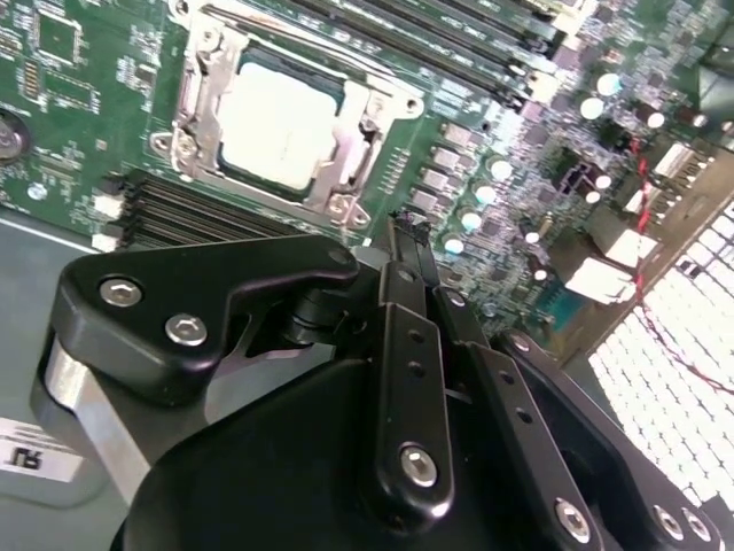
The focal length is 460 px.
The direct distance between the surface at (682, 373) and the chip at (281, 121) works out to 177 millimeters.
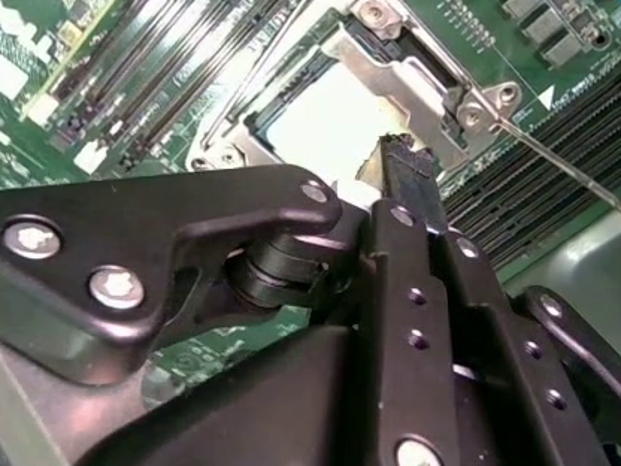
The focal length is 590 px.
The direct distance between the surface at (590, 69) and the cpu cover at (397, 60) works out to 63 millimeters.
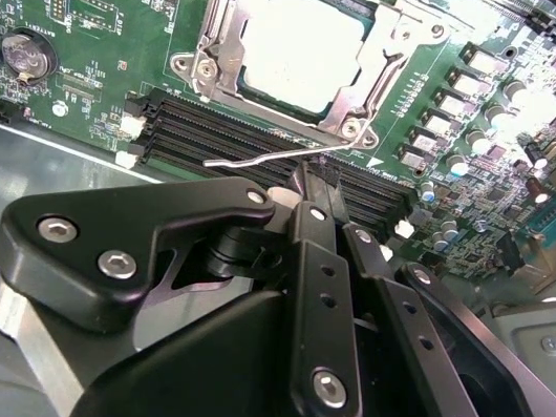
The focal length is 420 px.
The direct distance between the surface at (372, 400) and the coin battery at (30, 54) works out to 196 millimeters.
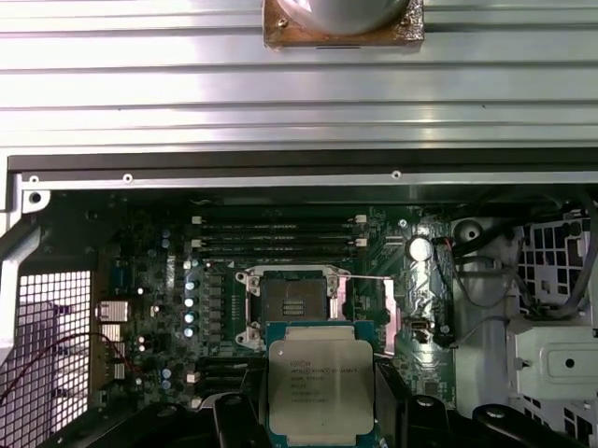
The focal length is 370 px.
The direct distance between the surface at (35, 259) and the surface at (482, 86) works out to 402 millimeters.
